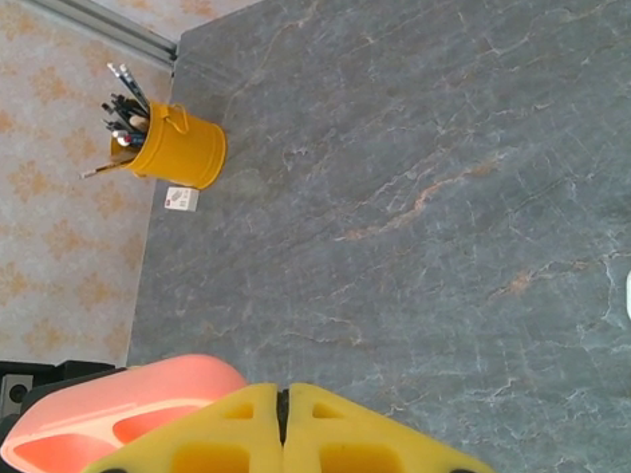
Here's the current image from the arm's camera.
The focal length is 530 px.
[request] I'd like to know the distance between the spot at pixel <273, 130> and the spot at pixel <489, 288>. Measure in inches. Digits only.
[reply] 12.6
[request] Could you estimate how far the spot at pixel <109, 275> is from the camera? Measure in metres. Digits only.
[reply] 0.804
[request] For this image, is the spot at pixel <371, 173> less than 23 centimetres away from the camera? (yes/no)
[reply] no
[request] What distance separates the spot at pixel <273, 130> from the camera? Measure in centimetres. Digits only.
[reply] 62.2
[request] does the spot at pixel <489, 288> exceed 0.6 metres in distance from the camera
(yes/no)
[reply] no
